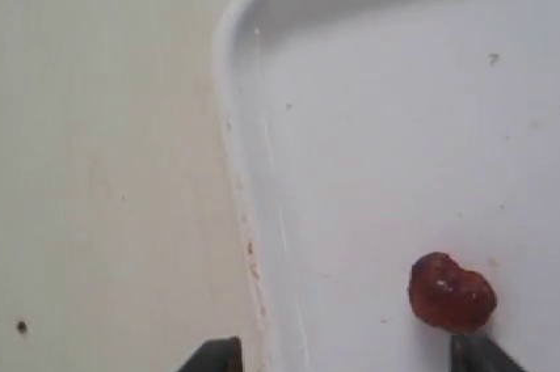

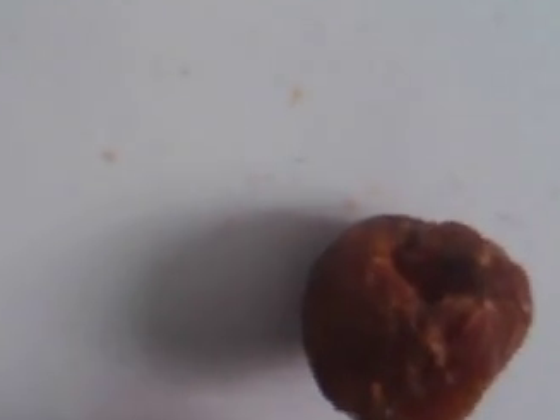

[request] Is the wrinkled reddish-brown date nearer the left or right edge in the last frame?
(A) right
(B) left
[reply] (A)
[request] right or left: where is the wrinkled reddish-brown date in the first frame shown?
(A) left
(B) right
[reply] (B)
